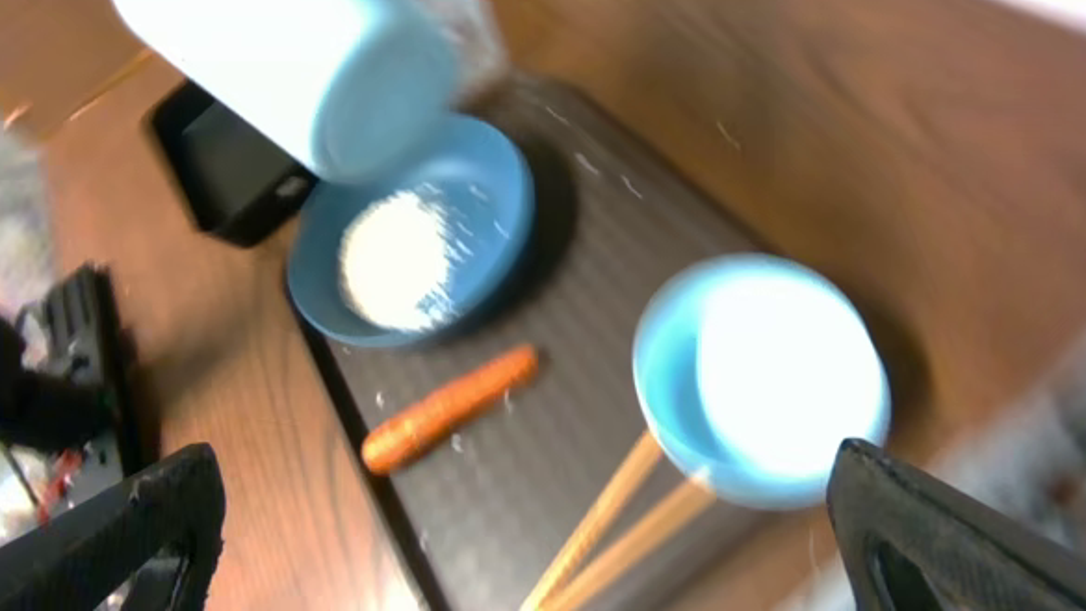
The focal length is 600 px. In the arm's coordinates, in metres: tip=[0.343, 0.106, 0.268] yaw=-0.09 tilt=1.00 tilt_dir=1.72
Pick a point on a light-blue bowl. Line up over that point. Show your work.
Light-blue bowl: pixel (754, 489)
Going straight down, the gripper lands at: (710, 589)
Gap right in the picture ≈ 0.030 m
Gap up in the picture ≈ 0.041 m
Picture right, in the arm's axes = (cos(yaw), sin(yaw)) = (cos(-0.09), sin(-0.09)) = (0.996, -0.090)
Picture up, in the arm's axes = (-sin(yaw), cos(yaw)) = (0.090, 0.996)
Move = gap right · picture right + gap up · picture up = 0.030 · (0.996, -0.090) + 0.041 · (0.090, 0.996) = (0.034, 0.038) m
Target = tip + move = (0.343, 0.106) + (0.034, 0.038) = (0.377, 0.144) m
Distance to move = √(0.034² + 0.038²) = 0.051 m
Lined up to begin with (within 0.02 m)? 0.051 ≥ 0.02, so no
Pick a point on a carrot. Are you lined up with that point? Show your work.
Carrot: pixel (413, 431)
Going straight down, the gripper lands at: (710, 589)
Gap right in the picture ≈ -0.176 m
Gap up in the picture ≈ 0.093 m
Picture right, in the arm's axes = (cos(yaw), sin(yaw)) = (cos(-0.09), sin(-0.09)) = (0.996, -0.090)
Picture up, in the arm's axes = (-sin(yaw), cos(yaw)) = (0.090, 0.996)
Move = gap right · picture right + gap up · picture up = -0.176 · (0.996, -0.090) + 0.093 · (0.090, 0.996) = (-0.167, 0.108) m
Target = tip + move = (0.343, 0.106) + (-0.167, 0.108) = (0.176, 0.214) m
Distance to move = √((-0.167)² + 0.108²) = 0.199 m
Lined up (within 0.02 m)? 0.199 ≥ 0.02, so no
